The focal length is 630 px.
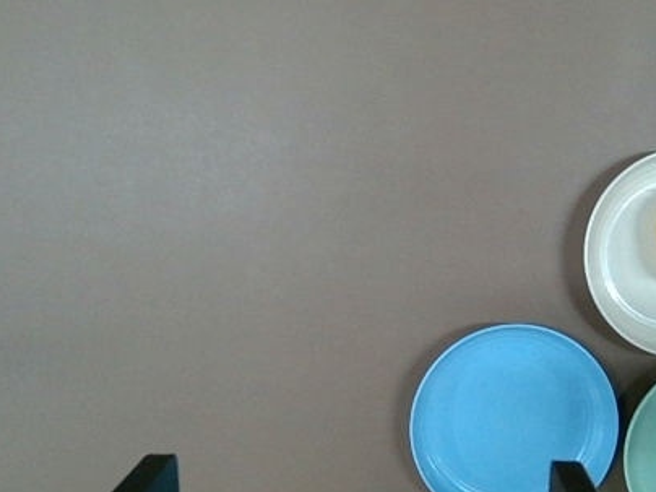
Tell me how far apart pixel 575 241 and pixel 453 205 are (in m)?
0.123

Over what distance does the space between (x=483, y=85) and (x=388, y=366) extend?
0.284m

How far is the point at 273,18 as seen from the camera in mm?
603

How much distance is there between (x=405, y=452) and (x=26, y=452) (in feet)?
1.212

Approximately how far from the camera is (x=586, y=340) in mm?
586

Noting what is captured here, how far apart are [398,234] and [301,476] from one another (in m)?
0.256

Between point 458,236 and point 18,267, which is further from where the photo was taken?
point 18,267

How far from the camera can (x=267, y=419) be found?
622 mm

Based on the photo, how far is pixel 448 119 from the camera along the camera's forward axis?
59.1 cm

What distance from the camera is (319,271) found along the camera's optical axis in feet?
2.001

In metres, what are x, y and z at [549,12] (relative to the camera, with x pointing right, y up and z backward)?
(0.210, 0.222, -0.577)

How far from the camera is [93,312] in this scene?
63.4 cm

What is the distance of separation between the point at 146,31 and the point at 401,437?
1.501ft

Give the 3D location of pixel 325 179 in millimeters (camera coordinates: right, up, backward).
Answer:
(-1, 63, -605)

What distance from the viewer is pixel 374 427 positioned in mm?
611

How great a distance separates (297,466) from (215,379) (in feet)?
0.387

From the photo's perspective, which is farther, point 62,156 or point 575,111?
point 62,156

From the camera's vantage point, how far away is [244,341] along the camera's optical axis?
2.035ft

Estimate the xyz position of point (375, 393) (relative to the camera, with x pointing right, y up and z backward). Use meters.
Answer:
(0.047, -0.144, -0.610)

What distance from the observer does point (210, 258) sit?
0.620m

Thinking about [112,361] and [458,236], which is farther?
[112,361]
